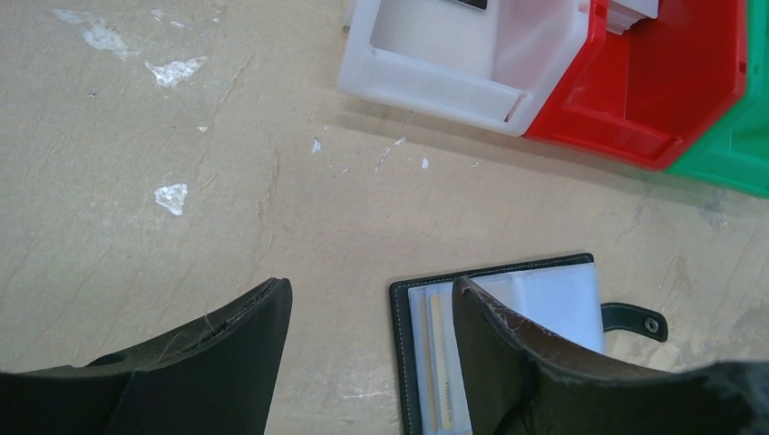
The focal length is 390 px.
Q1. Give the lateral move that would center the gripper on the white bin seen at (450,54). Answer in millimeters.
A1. right by 49 mm

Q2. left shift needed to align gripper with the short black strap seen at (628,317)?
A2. no

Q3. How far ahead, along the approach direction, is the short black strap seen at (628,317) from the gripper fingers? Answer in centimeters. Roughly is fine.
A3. 6 cm

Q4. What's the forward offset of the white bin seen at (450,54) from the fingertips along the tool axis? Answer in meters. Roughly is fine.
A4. 0.18 m

